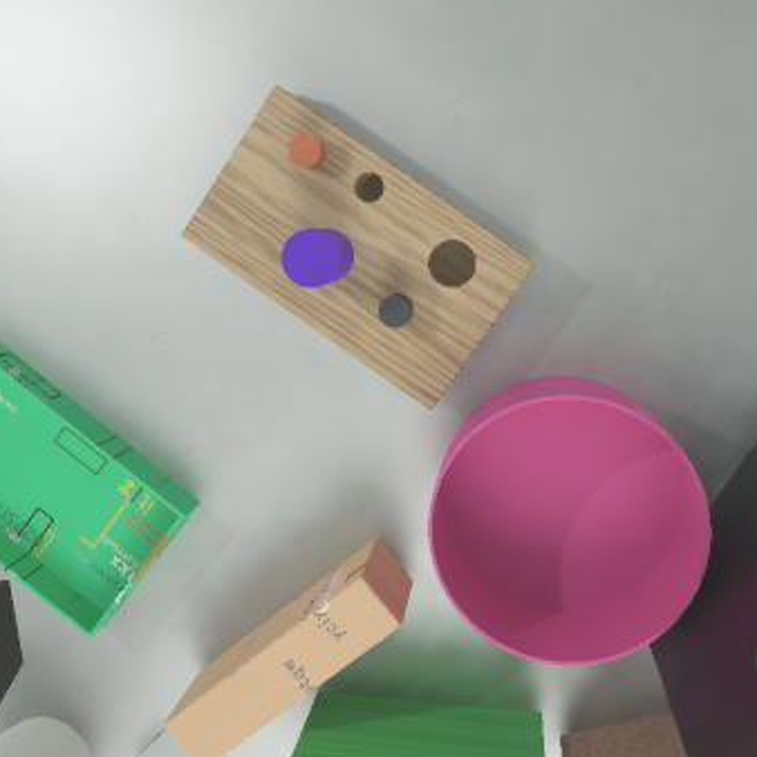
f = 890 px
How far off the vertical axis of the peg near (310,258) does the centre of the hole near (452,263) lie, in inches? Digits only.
2.2
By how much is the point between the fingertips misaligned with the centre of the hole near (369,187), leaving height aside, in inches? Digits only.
3.2
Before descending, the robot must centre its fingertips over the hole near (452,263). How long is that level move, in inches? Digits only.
1.3
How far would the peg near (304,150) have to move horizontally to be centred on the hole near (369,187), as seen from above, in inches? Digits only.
1.2
